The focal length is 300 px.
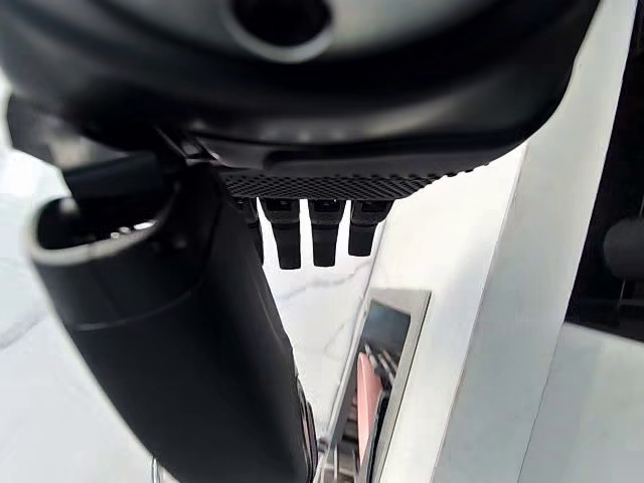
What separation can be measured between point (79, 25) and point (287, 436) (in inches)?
3.49

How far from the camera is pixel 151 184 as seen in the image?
0.162 ft

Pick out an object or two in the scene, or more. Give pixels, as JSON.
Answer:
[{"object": "pink plate", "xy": [366, 397]}]

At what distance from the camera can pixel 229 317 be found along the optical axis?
58mm

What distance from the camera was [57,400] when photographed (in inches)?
21.17

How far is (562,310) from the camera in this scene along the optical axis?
123 millimetres

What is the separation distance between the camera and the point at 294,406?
0.08m

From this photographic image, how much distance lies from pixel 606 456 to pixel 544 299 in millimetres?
88

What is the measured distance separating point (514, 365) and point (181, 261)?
12.4 centimetres

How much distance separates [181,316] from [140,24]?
4.3 centimetres

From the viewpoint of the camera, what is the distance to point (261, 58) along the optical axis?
0.04 metres

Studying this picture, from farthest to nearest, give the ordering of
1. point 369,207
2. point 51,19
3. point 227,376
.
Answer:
point 369,207, point 227,376, point 51,19

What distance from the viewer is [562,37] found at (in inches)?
1.81

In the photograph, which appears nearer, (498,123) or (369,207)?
(498,123)

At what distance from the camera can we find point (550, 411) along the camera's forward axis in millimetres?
133

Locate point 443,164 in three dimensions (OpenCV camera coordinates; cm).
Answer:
(2.5, -1.8, 6.2)

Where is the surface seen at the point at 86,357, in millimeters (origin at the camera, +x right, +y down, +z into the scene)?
(-38, 17, 49)

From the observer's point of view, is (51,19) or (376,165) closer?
(51,19)
